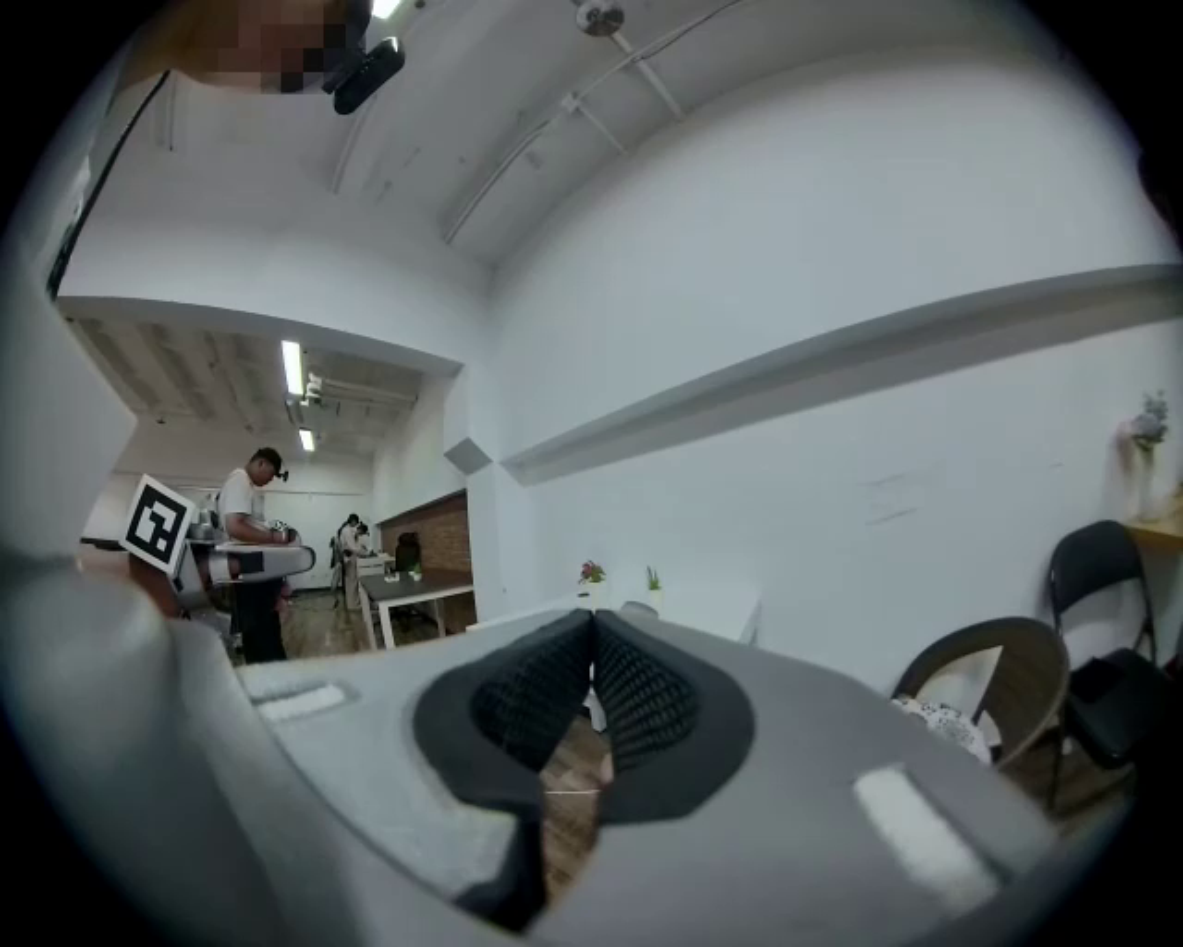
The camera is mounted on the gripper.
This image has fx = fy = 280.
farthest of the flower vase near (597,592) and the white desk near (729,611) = flower vase
